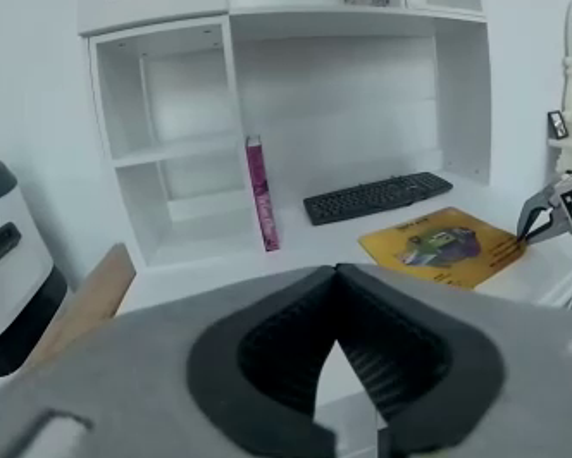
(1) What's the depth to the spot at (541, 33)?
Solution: Roughly 23.5 in
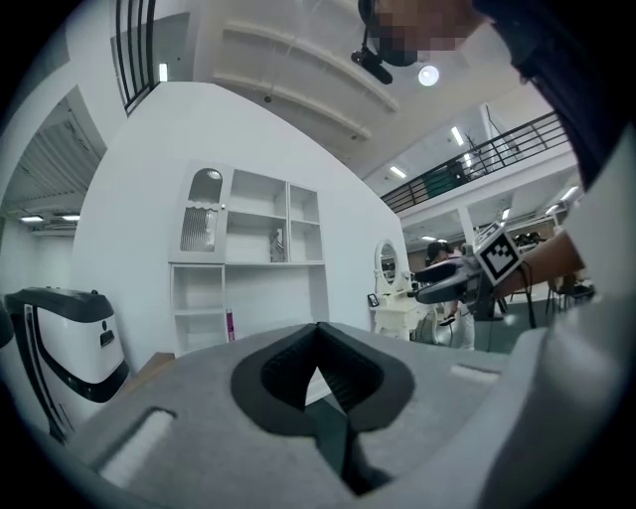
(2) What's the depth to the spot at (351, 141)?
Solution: Roughly 169.0 in
